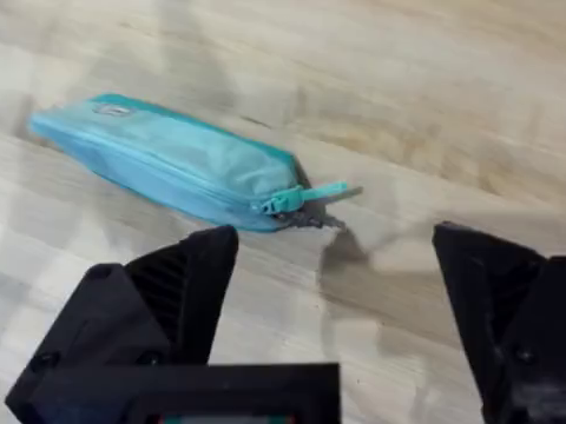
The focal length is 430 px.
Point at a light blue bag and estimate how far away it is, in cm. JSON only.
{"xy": [218, 176], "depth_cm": 32.7}
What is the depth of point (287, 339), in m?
0.393
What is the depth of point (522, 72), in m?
0.374
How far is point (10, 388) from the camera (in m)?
0.434
